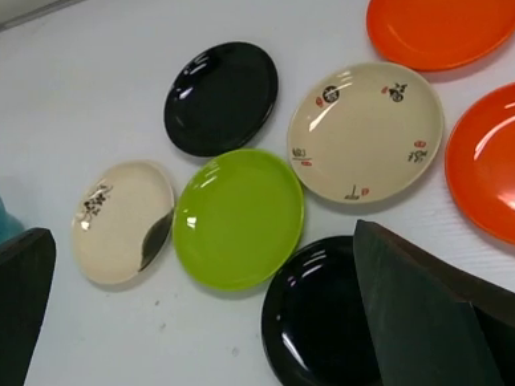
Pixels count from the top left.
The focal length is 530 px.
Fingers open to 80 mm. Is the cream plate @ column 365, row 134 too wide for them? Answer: yes
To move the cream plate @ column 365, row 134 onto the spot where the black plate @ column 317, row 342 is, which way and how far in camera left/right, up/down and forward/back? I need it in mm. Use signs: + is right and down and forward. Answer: -58, 185, -61
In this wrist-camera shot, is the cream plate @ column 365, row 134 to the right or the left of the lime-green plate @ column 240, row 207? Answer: right
